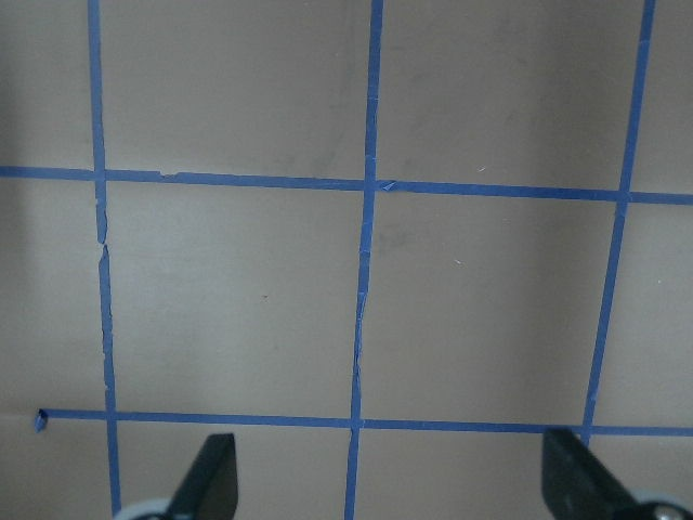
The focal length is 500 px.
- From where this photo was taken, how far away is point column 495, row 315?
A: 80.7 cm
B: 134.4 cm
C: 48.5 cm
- C
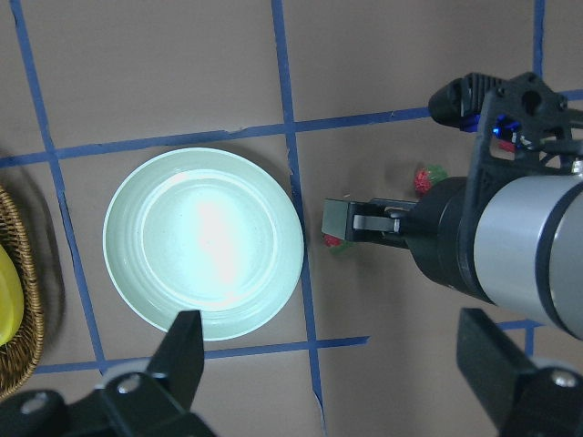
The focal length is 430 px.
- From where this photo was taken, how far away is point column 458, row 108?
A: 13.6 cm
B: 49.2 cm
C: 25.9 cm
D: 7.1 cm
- C
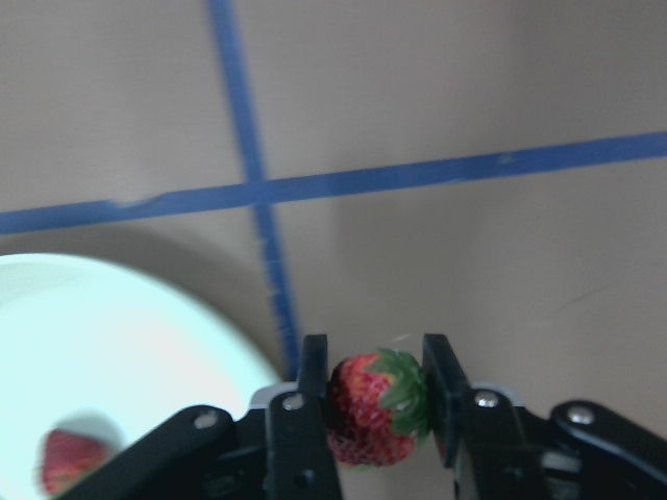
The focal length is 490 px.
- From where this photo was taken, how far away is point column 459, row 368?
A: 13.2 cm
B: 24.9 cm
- A
